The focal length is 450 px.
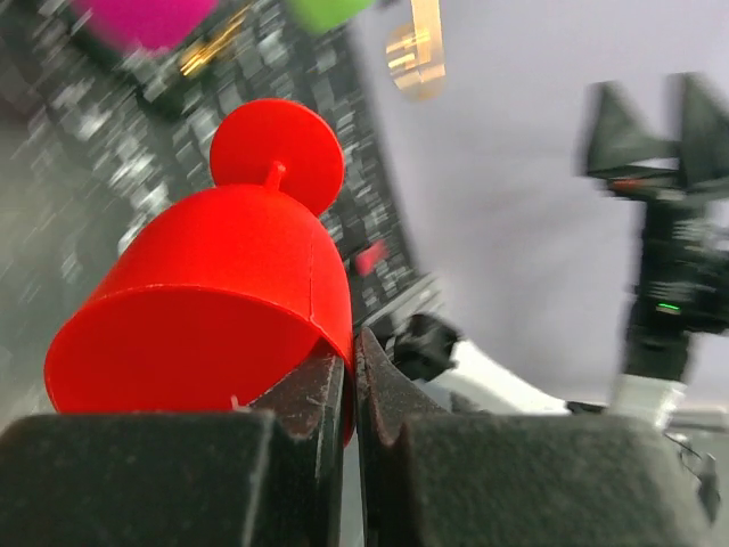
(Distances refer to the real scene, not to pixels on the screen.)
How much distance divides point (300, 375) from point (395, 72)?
0.820m

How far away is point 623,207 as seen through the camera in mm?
707

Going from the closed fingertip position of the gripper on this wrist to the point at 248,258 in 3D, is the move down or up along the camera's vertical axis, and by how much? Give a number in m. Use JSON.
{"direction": "up", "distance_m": 0.023}

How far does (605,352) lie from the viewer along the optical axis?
80.6 cm

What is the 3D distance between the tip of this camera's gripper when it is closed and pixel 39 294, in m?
0.323

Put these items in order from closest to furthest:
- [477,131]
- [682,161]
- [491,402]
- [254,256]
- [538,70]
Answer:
[254,256] < [682,161] < [491,402] < [538,70] < [477,131]

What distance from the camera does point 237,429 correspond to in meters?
0.034

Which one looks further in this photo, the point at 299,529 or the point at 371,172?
the point at 371,172

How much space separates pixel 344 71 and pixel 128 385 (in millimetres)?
735

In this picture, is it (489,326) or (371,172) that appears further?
(489,326)

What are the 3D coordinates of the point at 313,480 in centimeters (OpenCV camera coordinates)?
(-0.5, 2.5, 5.5)

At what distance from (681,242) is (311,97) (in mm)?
515

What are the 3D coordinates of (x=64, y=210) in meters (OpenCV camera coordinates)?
(-0.248, -0.056, 0.375)

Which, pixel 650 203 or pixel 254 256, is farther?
pixel 650 203

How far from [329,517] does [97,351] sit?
8.4cm

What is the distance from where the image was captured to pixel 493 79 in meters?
0.736

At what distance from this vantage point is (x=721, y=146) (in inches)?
12.79

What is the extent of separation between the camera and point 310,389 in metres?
0.088

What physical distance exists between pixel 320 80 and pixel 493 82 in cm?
28.8

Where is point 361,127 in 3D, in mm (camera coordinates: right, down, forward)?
(9, -261, 781)

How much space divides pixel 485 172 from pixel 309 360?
759 millimetres

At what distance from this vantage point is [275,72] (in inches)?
24.15

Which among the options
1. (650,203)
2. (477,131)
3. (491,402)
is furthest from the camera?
(477,131)

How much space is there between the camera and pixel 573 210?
0.743 meters

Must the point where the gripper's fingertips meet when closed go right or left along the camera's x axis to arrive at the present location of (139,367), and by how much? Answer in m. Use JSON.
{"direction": "left", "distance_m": 0.062}

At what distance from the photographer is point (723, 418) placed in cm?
75.2

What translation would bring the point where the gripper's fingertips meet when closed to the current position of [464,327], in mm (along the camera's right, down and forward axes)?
(226, 88, 779)
